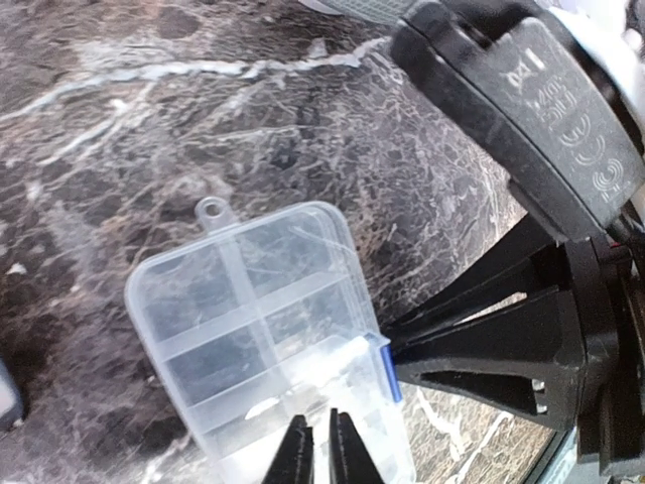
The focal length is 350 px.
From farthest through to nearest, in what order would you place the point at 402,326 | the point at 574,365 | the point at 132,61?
the point at 402,326 → the point at 132,61 → the point at 574,365

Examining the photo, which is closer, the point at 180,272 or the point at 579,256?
the point at 579,256

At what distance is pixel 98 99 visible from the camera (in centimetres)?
9.3

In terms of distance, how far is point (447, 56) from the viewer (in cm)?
4.0

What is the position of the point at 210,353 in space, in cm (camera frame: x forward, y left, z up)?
(10.4, 3.3, -3.5)

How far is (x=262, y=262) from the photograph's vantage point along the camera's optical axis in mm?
114

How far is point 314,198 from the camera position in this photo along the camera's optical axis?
128 mm

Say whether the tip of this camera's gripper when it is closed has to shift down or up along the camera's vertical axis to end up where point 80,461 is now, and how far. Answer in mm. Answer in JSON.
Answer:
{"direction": "down", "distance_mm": 21}

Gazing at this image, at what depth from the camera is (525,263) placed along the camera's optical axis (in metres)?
0.091

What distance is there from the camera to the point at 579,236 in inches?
2.02

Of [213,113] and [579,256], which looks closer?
[579,256]

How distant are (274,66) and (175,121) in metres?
0.045

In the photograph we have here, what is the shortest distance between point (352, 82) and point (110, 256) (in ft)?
0.384

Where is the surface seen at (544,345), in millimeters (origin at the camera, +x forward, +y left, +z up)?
(70, -57, -25)

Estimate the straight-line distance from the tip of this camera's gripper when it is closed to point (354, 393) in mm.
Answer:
36

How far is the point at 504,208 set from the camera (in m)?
0.185

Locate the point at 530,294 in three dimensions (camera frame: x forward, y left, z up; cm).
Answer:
(8.3, -6.1, -1.4)

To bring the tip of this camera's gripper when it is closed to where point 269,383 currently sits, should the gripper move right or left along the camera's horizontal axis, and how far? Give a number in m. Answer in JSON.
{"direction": "left", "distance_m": 0.018}

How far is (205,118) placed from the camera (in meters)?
0.110

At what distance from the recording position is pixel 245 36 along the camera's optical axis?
0.117 m

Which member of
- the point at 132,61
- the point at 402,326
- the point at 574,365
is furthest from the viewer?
the point at 402,326

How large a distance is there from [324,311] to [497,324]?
6.0cm

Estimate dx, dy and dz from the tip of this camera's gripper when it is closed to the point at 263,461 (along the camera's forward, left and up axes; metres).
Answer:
(0.017, 0.021, -0.026)

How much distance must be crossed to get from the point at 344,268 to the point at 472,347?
0.055 metres

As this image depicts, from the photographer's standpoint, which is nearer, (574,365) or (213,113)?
(574,365)

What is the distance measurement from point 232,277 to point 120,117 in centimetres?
6.6

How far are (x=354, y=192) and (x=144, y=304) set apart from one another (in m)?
0.088
